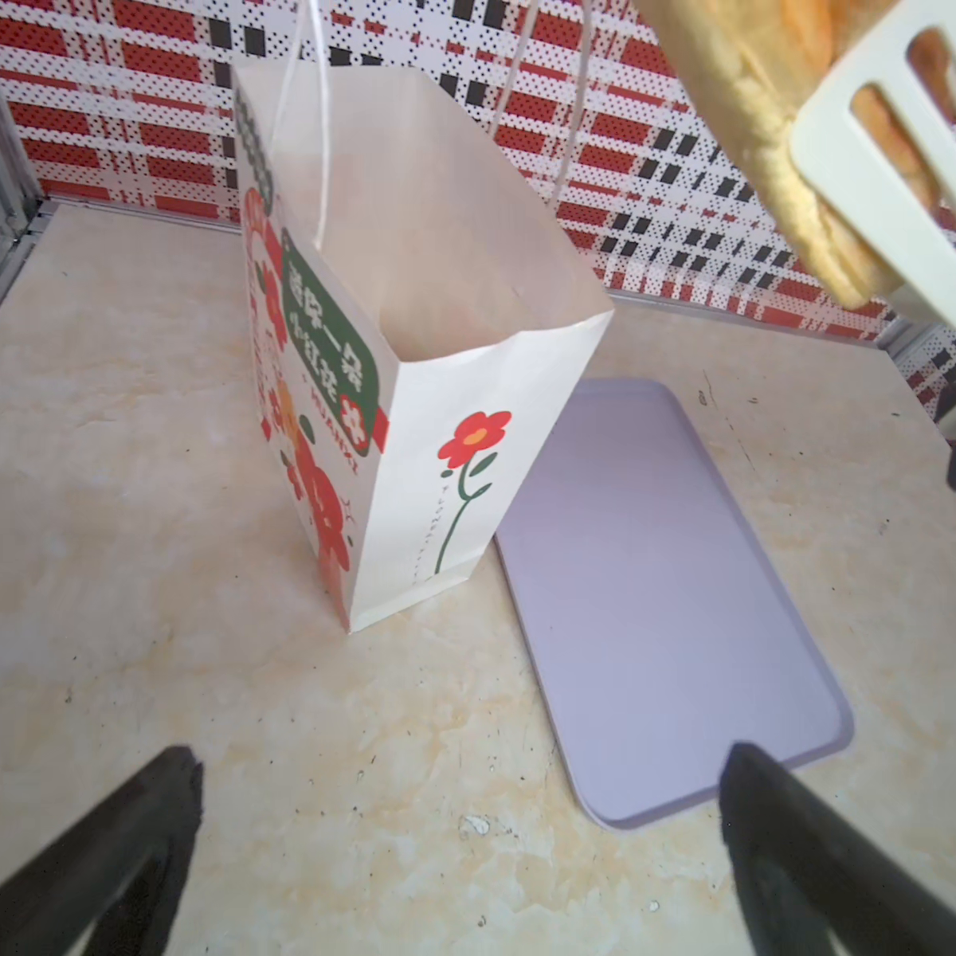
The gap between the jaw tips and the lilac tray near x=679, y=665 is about 16 inches.
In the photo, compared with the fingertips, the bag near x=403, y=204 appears higher.
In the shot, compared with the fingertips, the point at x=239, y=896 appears lower.
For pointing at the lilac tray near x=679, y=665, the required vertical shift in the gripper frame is down.
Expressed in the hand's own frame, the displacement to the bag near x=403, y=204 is 1 inch to the left, 3 inches up and 14 inches forward.
